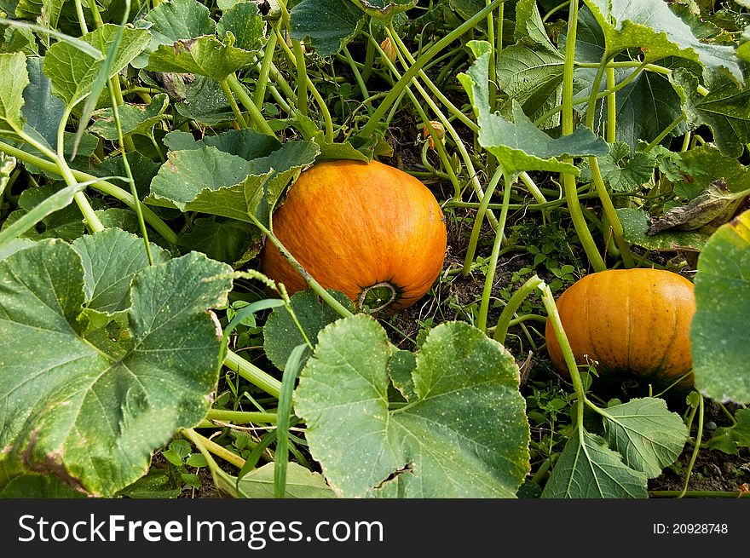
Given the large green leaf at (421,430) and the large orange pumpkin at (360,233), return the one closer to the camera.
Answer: Looks like the large green leaf.
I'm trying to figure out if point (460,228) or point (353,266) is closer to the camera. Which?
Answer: Point (353,266) is nearer the lens.
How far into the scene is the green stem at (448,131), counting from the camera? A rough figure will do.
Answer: About 6 ft from the camera.
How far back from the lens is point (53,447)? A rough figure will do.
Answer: 4 ft or so.
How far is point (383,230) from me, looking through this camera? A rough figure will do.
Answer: Looks like 5 ft.
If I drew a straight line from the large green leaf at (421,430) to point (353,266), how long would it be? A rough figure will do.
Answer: Approximately 1 ft.
